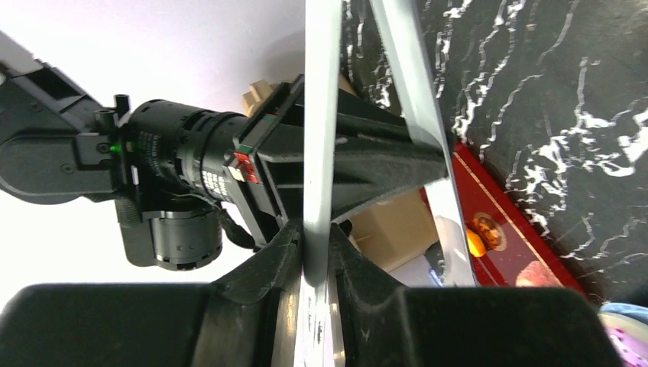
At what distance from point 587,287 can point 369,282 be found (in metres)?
0.352

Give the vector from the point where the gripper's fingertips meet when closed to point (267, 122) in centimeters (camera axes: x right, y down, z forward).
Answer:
(-2.2, -4.9, 1.3)

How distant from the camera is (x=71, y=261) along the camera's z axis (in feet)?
2.639

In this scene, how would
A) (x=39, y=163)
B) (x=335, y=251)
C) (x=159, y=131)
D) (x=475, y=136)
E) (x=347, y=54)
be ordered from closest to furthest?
(x=335, y=251) < (x=39, y=163) < (x=159, y=131) < (x=475, y=136) < (x=347, y=54)

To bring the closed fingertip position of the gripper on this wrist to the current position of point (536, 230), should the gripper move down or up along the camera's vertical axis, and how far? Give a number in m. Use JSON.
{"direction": "down", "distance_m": 0.029}

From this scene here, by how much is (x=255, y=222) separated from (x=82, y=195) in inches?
4.31

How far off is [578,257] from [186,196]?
1.167 feet

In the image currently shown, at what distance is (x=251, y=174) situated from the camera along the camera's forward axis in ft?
0.525

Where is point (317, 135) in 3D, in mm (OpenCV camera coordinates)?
(0, -16, 104)

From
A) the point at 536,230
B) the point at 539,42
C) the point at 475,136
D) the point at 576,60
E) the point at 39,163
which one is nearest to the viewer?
the point at 39,163

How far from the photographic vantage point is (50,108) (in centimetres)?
17.9

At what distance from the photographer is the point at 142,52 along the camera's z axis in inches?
23.34

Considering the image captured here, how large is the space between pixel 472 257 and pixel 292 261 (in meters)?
0.478

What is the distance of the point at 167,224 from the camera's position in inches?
9.21

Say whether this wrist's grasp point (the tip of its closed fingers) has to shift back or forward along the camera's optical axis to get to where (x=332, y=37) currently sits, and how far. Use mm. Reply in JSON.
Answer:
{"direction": "back", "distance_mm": 60}

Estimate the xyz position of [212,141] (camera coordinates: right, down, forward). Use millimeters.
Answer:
(-63, -28, 199)

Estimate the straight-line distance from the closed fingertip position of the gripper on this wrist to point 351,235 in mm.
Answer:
380

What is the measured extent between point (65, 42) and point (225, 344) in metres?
0.678

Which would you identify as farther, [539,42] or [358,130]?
[539,42]

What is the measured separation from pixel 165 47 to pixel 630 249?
0.700 m

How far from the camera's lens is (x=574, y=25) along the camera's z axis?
22.6 cm

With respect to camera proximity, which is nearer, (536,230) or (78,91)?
(78,91)

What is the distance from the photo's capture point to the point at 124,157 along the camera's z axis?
0.210 metres

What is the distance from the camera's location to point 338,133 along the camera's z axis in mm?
163

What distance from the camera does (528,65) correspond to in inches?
10.73

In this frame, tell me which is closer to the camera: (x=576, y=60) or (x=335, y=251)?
(x=335, y=251)

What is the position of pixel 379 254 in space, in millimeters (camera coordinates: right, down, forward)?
(95, 104, 512)
